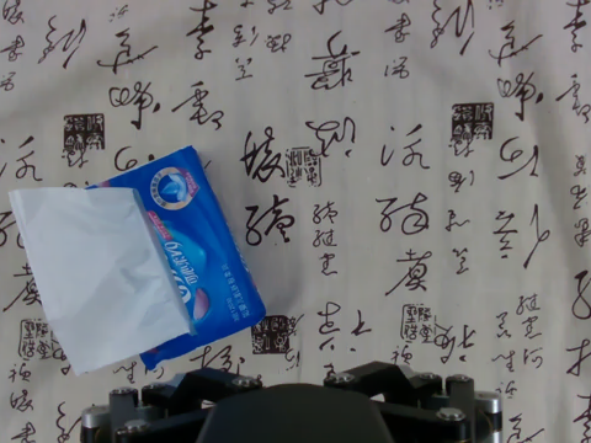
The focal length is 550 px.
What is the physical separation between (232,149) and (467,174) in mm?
186

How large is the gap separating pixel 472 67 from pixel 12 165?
1.197ft

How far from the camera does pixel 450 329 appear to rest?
1.440 feet

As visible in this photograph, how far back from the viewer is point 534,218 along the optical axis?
1.445 feet

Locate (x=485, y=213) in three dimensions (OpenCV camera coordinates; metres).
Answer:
(0.150, -0.006, 0.439)

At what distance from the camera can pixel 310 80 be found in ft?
1.432

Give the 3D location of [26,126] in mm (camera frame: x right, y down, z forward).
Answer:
(-208, -74, 433)

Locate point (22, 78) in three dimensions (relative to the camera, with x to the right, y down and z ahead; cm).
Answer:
(-20.9, -11.0, 43.1)

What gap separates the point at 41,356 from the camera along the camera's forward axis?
1.408 ft

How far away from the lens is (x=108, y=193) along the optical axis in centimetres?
37.6

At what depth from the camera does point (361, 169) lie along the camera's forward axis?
438 mm

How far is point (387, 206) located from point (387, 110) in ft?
0.247

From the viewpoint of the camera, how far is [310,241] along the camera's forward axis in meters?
0.438

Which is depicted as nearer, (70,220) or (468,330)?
(70,220)

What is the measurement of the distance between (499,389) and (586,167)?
185 millimetres

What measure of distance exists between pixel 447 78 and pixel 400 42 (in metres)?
0.046

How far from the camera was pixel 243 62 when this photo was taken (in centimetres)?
43.6

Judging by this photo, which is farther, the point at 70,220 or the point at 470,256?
the point at 470,256

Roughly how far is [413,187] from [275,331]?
0.515ft

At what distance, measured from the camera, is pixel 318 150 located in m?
0.437
